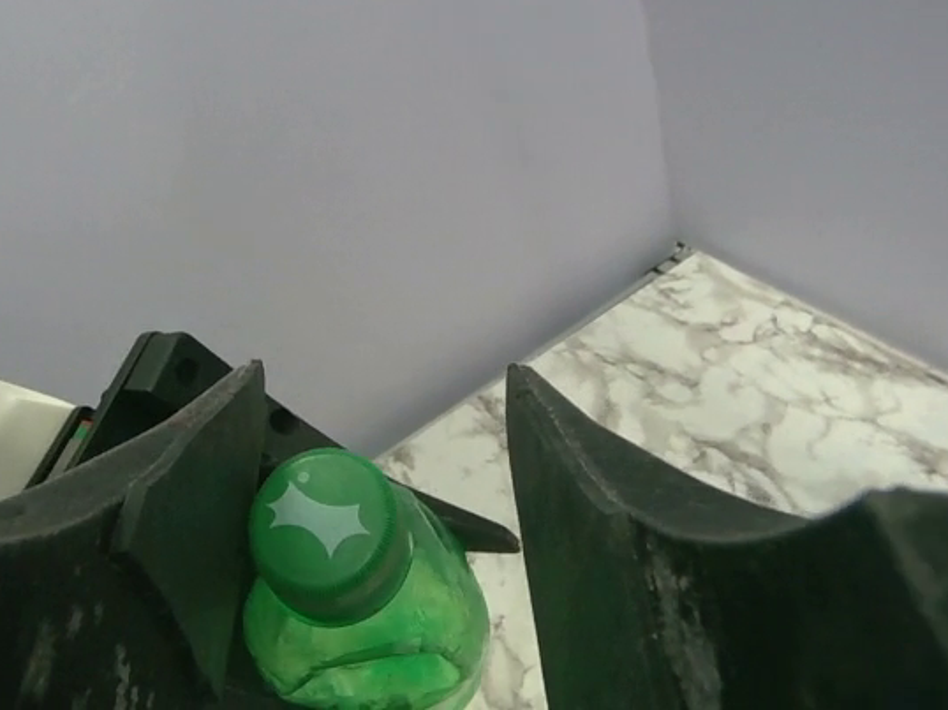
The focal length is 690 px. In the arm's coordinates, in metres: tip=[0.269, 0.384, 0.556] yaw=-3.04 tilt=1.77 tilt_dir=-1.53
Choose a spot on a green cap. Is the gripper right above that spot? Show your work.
Green cap: pixel (330, 541)
Where the gripper would land: (460, 535)
Gap right in the image ≈ -0.012 m
Gap up in the image ≈ -0.035 m
Image right, in the arm's axes = (cos(yaw), sin(yaw)) = (cos(-3.04), sin(-3.04)) = (-0.995, -0.101)
Image up, in the arm's axes = (-sin(yaw), cos(yaw)) = (0.101, -0.995)
Move = gap right · image right + gap up · image up = -0.012 · (-0.995, -0.101) + (-0.035) · (0.101, -0.995) = (0.008, 0.036) m
Target = tip + move = (0.269, 0.384) + (0.008, 0.036) = (0.277, 0.420) m
Length of the move = √(0.008² + 0.036²) = 0.037 m
Lined up (within 0.02 m)? 0.037 ≥ 0.02, so no
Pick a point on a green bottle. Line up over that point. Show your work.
Green bottle: pixel (365, 617)
Where the gripper would land: (460, 535)
Gap right in the image ≈ -0.013 m
Gap up in the image ≈ -0.037 m
Image right, in the arm's axes = (cos(yaw), sin(yaw)) = (cos(-3.04), sin(-3.04)) = (-0.995, -0.101)
Image up, in the arm's axes = (-sin(yaw), cos(yaw)) = (0.101, -0.995)
Move = gap right · image right + gap up · image up = -0.013 · (-0.995, -0.101) + (-0.037) · (0.101, -0.995) = (0.009, 0.038) m
Target = tip + move = (0.269, 0.384) + (0.009, 0.038) = (0.278, 0.422) m
Length of the move = √(0.009² + 0.038²) = 0.039 m
Lined up to begin with (within 0.02 m)? 0.039 ≥ 0.02, so no
